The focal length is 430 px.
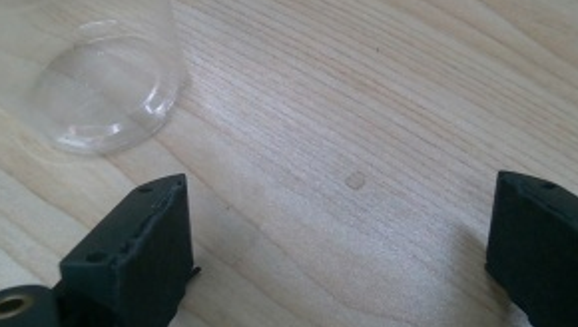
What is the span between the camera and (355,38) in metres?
0.139

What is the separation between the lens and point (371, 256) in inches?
4.04

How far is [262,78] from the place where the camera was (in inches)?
5.18

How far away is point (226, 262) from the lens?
0.337 feet

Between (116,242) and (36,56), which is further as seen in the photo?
(36,56)

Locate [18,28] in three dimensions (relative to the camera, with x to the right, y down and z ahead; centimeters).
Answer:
(-8.9, -4.4, 14.5)

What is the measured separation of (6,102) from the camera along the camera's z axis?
129 mm

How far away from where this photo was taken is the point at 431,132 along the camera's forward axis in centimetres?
12.0

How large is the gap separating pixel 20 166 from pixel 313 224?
0.080 meters

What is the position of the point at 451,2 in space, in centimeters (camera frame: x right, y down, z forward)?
(5.6, -5.5, 14.7)

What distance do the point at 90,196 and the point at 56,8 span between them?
77 mm

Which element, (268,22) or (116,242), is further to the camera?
(268,22)

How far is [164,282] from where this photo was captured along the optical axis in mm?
76

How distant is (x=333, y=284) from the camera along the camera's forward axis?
9.9 cm

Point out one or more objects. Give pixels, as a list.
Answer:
- clear cup [94,78]

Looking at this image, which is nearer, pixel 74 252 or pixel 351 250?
pixel 74 252

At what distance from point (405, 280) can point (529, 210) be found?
0.034 metres

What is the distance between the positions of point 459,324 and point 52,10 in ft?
0.516
